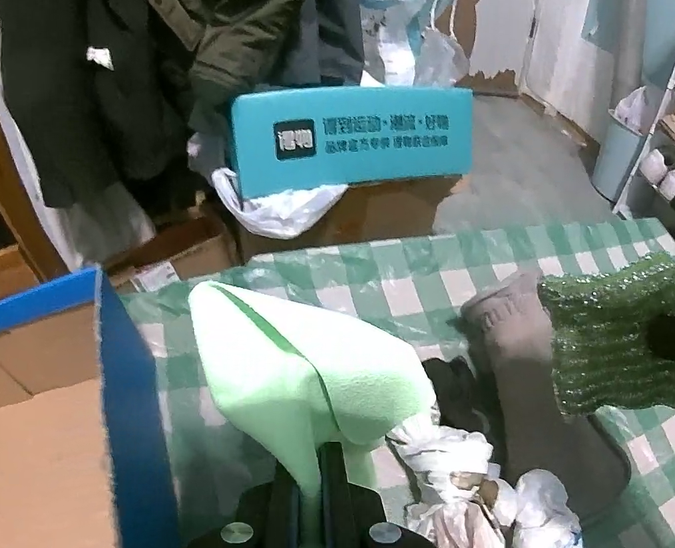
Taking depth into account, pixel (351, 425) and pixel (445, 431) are 6.1 inches apart.
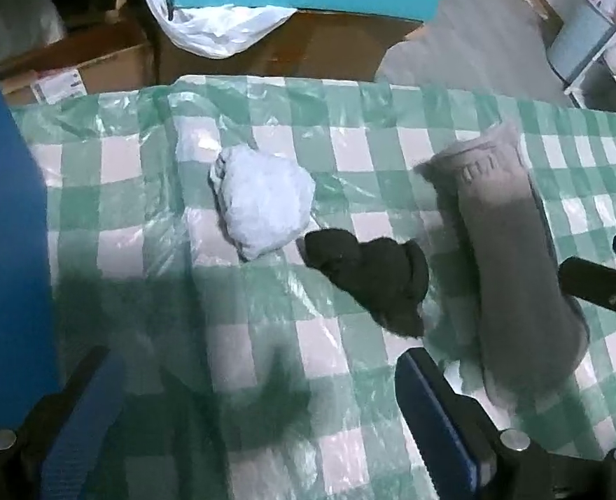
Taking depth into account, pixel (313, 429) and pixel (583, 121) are 17.3 inches apart.
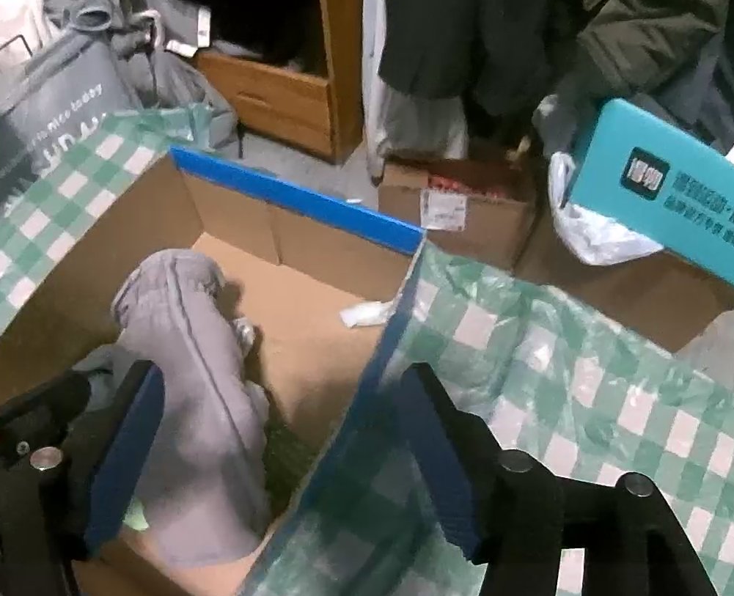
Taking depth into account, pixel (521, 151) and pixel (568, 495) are 33.0 inches apart.
